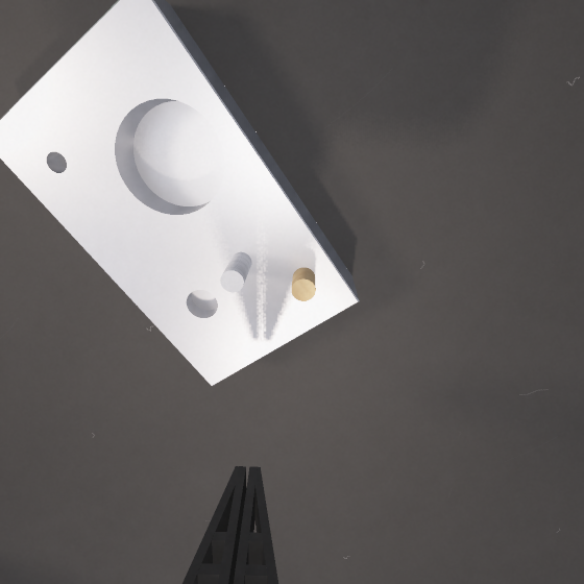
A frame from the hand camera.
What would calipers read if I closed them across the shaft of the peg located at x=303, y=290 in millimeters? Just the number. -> 8
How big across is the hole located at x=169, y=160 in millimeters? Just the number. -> 36
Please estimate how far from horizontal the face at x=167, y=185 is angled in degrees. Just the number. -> 0
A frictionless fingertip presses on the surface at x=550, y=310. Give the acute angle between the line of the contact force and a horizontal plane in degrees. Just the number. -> 90
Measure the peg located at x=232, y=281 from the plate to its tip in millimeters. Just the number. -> 19
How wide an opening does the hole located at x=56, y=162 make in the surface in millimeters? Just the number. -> 7
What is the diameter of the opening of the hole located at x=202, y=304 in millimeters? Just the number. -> 12
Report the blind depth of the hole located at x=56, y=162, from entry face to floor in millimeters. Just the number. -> 8
